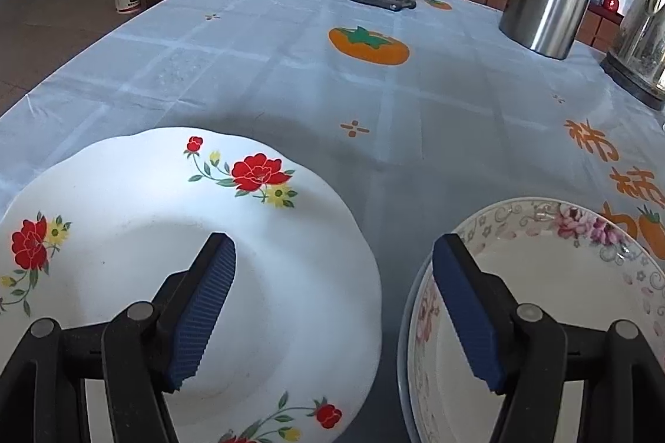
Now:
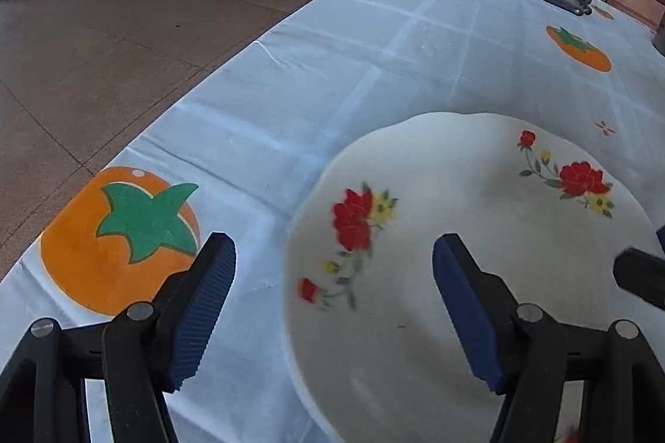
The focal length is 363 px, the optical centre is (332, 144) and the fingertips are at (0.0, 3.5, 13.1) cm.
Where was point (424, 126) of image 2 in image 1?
[95, 153]
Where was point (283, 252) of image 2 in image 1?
out of view
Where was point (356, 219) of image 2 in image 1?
[31, 243]
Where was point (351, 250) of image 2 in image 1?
[27, 268]
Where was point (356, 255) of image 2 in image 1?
[33, 271]
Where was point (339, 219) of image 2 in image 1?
[16, 245]
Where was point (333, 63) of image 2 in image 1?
[72, 106]
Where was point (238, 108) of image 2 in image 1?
out of view
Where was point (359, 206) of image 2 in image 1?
[33, 233]
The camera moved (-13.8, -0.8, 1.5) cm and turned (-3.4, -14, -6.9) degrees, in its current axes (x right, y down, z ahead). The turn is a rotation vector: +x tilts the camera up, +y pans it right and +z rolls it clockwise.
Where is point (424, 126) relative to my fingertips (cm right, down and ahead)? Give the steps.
In image 1: (95, 153)
Lens distortion: too large to triangulate
Estimated depth ≈ 17.1 cm
Right of the camera ≈ 4.5 cm
Down from the camera ≈ -0.9 cm
Offset = (right, down, depth) − fingertips = (4.5, -0.9, 17.1) − (0.0, 3.5, 13.1) = (4.5, -4.4, 4.0) cm
Is that point where the fingertips would close? no
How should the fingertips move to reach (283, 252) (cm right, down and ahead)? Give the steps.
In image 1: out of view, so can't triangulate
Estimated depth ≈ 14.7 cm
Right of the camera ≈ -2.1 cm
Down from the camera ≈ 4.5 cm
Offset = (right, down, depth) − fingertips = (-2.1, 4.5, 14.7) − (0.0, 3.5, 13.1) = (-2.1, 1.0, 1.6) cm
Is that point where the fingertips would close? maybe
